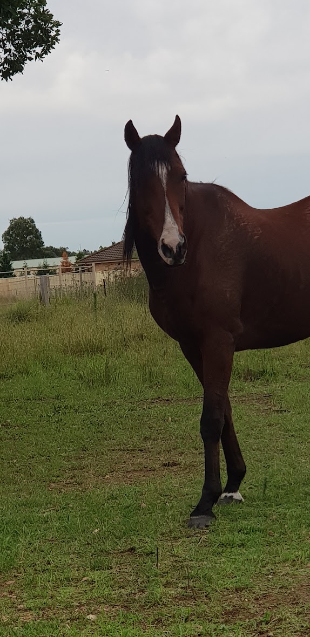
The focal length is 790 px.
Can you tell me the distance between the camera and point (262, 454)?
6.82 m

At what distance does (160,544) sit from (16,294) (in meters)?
22.5

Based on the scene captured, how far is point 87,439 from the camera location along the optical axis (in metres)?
8.09

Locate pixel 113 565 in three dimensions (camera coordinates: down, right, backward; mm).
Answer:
(1323, -221, -4202)

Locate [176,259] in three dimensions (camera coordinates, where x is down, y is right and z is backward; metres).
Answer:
(-0.33, 0.12, -4.36)

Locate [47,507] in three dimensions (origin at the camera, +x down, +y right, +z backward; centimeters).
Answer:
(136, -78, -567)

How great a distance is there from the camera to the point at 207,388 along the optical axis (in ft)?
16.3

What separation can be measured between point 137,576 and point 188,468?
2.69 meters

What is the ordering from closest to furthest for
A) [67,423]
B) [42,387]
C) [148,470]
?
[148,470], [67,423], [42,387]

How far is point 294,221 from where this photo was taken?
5603mm

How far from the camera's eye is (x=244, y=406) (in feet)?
29.7

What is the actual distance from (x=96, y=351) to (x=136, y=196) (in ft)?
26.2

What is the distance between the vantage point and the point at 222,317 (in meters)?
4.98

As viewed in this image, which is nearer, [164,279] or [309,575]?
[309,575]

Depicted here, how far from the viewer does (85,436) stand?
824cm

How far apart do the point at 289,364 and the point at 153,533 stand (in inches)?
271

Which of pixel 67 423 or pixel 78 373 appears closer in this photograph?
pixel 67 423

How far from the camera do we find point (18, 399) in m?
10.1

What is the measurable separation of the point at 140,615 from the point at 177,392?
6631mm

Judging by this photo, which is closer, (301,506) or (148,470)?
(301,506)

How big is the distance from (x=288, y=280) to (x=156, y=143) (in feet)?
4.59

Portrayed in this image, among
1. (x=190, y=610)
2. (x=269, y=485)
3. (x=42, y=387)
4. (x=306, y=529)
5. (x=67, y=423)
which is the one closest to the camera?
(x=190, y=610)

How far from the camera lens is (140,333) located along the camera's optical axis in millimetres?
13178
